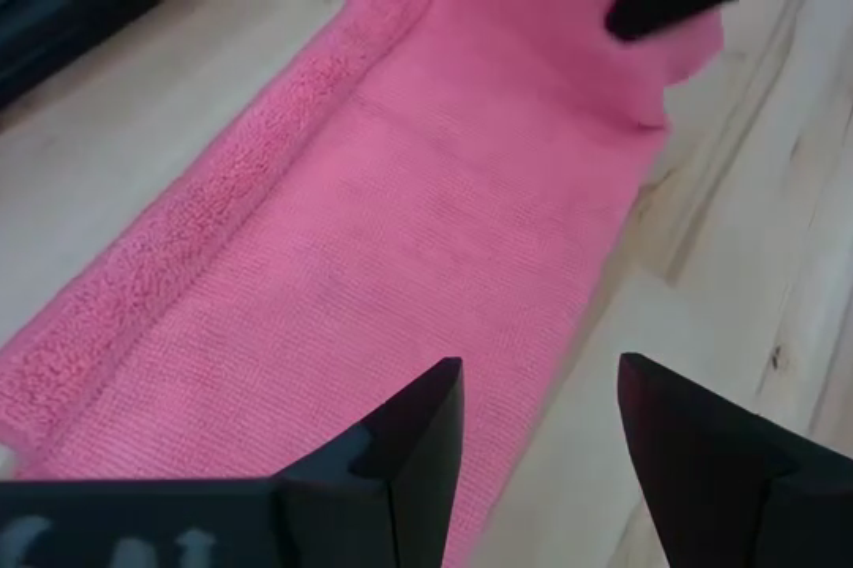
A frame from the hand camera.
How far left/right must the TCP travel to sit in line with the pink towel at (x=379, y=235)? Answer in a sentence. The side-to-side move that centers the gripper on the pink towel at (x=379, y=235) is 5.4 centimeters to the left.
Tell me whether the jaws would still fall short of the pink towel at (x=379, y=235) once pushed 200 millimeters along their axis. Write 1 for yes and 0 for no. 0
